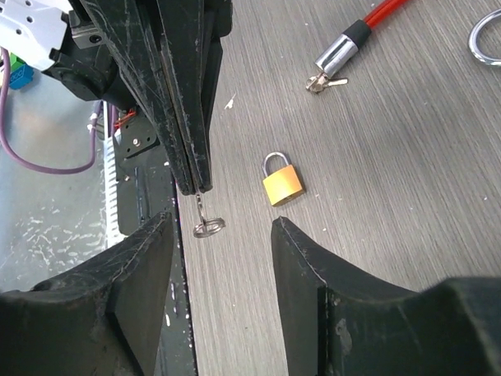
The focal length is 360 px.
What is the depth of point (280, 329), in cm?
34.2
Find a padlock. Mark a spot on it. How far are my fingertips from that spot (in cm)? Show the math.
Where the fingertips would meet: at (221, 221), depth: about 14.9 cm
Padlock: at (281, 182), depth: about 36.2 cm
Forward = object depth - fingertip depth = 36.2 - 14.9 = 21.3 cm
Right of the fingertips: about 5.6 cm
Down from the fingertips: about -1.6 cm
Total distance = sqrt(forward^2 + right^2 + down^2) = sqrt(21.3^2 + 5.6^2 + (-1.6)^2) = 22.1 cm
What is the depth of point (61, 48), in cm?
40.7
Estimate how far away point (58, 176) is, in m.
0.611
